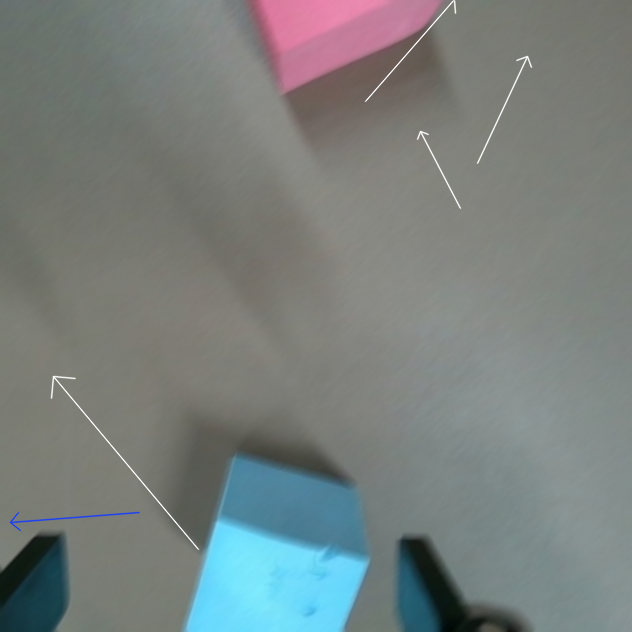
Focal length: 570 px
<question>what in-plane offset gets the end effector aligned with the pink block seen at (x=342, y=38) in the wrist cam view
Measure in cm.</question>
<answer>right: 3.5 / up: 16.1</answer>
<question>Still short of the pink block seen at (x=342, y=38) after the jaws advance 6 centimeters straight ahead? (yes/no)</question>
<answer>no</answer>
